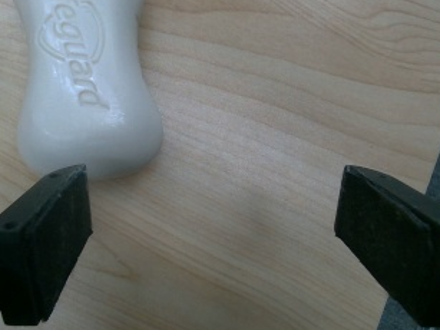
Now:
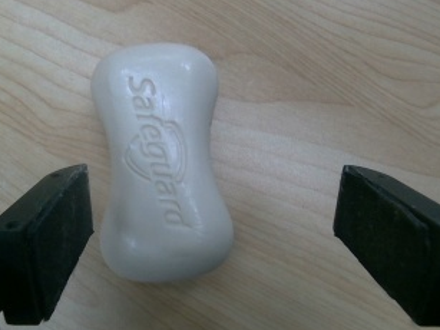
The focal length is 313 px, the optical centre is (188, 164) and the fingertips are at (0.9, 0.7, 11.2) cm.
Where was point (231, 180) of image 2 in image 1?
[168, 88]
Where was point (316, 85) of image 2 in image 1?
out of view
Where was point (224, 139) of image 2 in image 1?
[160, 48]
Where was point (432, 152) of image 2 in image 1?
[375, 62]
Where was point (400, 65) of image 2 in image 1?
out of view
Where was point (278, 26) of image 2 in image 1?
out of view
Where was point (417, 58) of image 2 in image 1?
out of view
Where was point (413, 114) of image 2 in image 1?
[355, 24]
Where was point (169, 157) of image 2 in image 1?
[84, 37]
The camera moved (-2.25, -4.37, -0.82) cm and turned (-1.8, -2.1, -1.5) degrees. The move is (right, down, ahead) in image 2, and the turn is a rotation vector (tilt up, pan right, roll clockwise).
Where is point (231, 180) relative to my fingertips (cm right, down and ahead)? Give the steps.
Same point in image 1: (168, 88)
Lens distortion: small
Corrected for the turn = (168, 88) rotated by (1.8, 2.1, 1.5) degrees = (182, 77)
Disparity in y = 77 - 180 = -103 px
Pixels from centre = 77 - 164 = -87 px
Depth = (focal length * move down - pixels from centre * move ahead) / disparity = (313 * (-4.37) - (-87) * (-0.82)) / (-103) = (-1367.81 - 71.34) / (-103) = -1439.15 / (-103) = 14.0 cm
Right of the camera = (x - centre x) * depth / focal length = (231 - 188) * 14.0 / 313 = 1.9 cm
Down from the camera = (y - centre y) * depth / focal length = (180 - 164) * 14.0 / 313 = 0.7 cm
From the fingertips = (right, down, depth) - fingertips = (1.9, 0.7, 14.0) - (0.9, 0.7, 11.2) = (1.0, 0.0, 2.8) cm
Between the fingers? no
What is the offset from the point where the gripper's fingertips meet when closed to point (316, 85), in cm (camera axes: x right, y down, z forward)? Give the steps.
Same point in image 1: out of view, so can't triangulate
Estimated depth: about 14.7 cm
Right of the camera = (x - centre x) * depth / focal length = (316 - 188) * 14.7 / 313 = 6.0 cm
Down from the camera = (y - centre y) * depth / focal length = (85 - 164) * 14.7 / 313 = -3.7 cm
From the fingertips = (right, down, depth) - fingertips = (6.0, -3.7, 14.7) - (0.9, 0.7, 11.2) = (5.1, -4.4, 3.5) cm
Between the fingers? no
